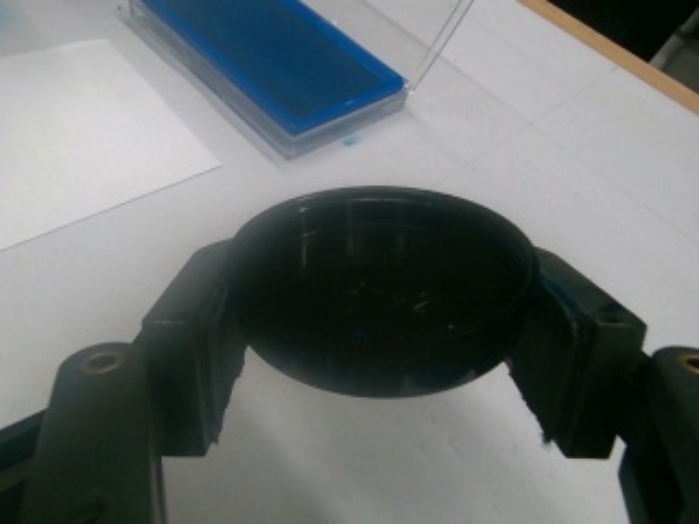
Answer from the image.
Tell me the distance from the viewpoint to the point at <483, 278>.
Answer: 9.1 cm or so.
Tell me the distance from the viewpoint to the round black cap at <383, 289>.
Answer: 9.1 cm or so.
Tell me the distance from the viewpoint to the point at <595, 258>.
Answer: 23.6 cm or so.
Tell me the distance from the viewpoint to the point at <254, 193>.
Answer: 20.5 cm or so.
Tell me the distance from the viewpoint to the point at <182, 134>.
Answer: 21.4 cm or so.
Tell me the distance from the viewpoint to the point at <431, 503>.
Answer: 14.7 cm or so.
